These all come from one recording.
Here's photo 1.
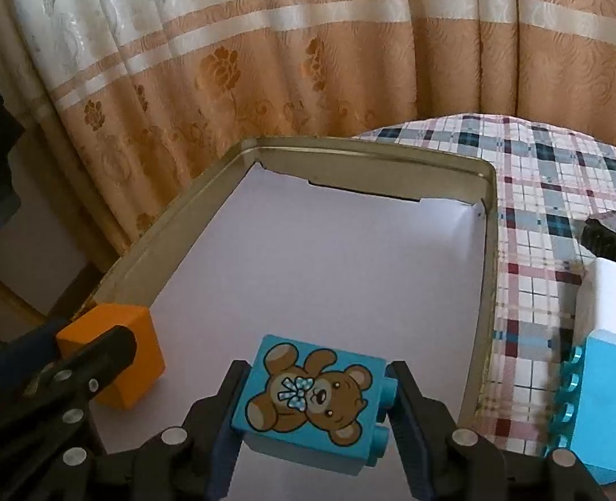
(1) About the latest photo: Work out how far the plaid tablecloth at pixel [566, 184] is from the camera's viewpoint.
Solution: Around 24.6 centimetres.
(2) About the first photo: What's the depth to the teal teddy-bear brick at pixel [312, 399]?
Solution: Around 8.7 centimetres.
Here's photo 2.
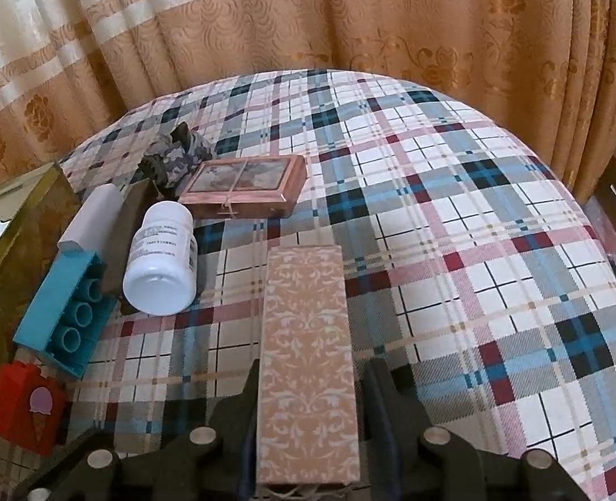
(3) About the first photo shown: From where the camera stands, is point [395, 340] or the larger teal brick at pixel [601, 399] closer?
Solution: The larger teal brick at pixel [601, 399].
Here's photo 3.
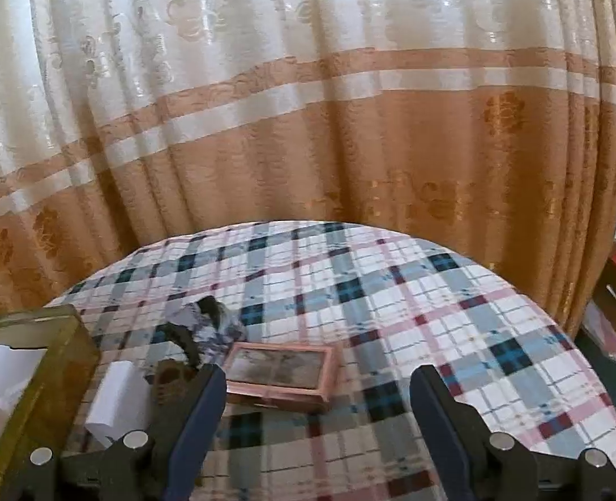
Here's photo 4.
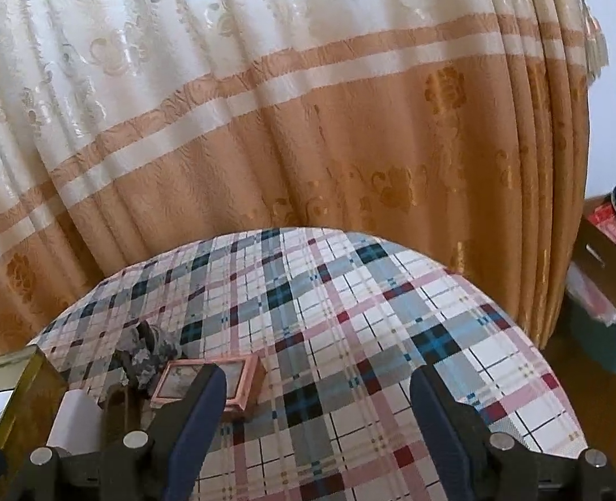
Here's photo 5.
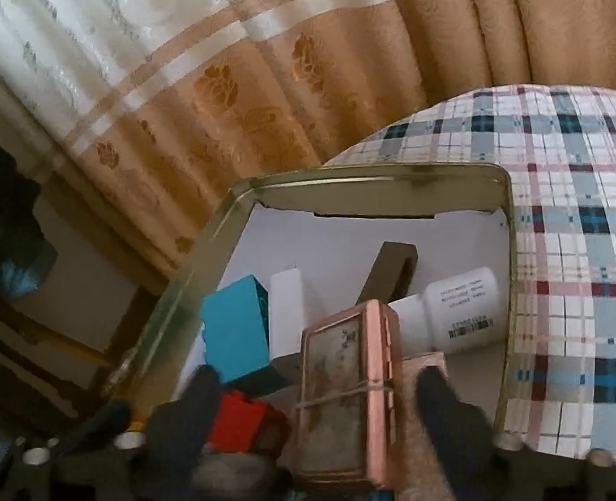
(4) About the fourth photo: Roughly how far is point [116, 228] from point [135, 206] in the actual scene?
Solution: Around 5.8 centimetres.
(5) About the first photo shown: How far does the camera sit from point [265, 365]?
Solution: Around 9.5 centimetres.
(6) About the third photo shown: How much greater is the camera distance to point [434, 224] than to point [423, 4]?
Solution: Around 17.7 centimetres.
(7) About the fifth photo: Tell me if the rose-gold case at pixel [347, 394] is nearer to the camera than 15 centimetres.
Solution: Yes.
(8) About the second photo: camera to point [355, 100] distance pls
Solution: Around 26.7 centimetres.
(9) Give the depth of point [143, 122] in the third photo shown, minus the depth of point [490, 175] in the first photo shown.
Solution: 20.1 centimetres.
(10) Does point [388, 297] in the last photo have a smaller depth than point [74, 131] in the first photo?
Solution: Yes.
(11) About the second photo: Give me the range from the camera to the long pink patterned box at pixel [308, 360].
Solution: Around 8.7 centimetres.
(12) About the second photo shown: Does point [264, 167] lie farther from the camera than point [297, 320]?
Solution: Yes.
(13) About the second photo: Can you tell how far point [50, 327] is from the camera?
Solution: Around 13.4 centimetres.
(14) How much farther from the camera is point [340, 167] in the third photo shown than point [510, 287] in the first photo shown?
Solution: 28.2 centimetres.
